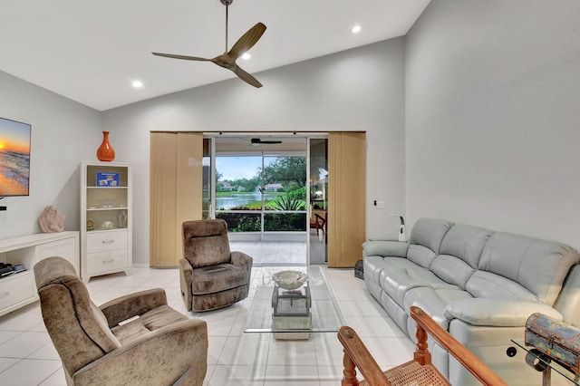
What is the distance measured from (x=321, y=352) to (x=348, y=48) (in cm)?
447

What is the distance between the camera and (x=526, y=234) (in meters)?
2.09

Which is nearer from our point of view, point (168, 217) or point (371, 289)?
point (371, 289)

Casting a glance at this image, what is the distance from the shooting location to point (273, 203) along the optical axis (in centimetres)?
655

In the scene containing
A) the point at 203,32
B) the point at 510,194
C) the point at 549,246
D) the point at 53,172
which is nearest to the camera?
the point at 549,246

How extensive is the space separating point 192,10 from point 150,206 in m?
3.10

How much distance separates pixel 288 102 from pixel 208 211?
96.4 inches

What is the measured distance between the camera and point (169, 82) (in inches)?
154

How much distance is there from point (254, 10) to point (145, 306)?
319cm

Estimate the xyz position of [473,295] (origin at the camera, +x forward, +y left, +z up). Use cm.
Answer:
(209, -158, -88)

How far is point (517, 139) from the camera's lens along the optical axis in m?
2.17

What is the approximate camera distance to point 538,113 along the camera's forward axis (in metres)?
1.98

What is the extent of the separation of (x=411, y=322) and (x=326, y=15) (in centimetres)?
366

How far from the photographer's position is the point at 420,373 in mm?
1312

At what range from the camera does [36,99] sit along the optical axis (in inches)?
128

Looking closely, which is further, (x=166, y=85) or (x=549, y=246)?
(x=166, y=85)

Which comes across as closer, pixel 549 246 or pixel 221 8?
pixel 549 246

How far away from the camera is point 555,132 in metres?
1.87

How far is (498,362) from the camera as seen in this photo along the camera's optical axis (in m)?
1.49

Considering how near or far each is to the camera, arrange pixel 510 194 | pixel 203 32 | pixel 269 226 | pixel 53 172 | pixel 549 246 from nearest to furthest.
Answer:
1. pixel 549 246
2. pixel 510 194
3. pixel 203 32
4. pixel 53 172
5. pixel 269 226

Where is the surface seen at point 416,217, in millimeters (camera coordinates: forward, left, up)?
(3869, -2013, -382)

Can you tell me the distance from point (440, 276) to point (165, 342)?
257 centimetres

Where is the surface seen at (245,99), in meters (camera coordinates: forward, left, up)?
(4.28, 0.79, 1.65)
